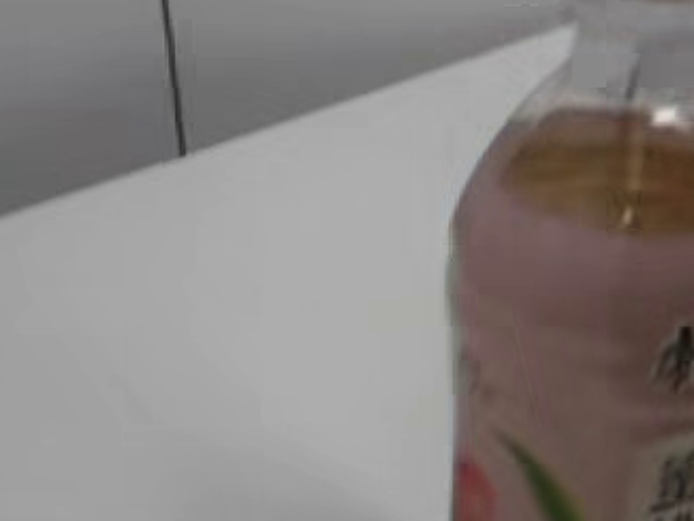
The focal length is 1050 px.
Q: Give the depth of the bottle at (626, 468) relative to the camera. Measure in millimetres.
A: roughly 184 millimetres
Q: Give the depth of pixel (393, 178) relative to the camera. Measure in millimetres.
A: roughly 559 millimetres
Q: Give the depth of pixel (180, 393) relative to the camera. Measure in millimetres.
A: roughly 402 millimetres
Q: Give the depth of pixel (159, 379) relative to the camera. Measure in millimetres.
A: roughly 410 millimetres
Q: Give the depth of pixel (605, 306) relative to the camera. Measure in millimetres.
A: roughly 172 millimetres
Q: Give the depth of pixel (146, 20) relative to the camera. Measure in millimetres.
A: roughly 676 millimetres
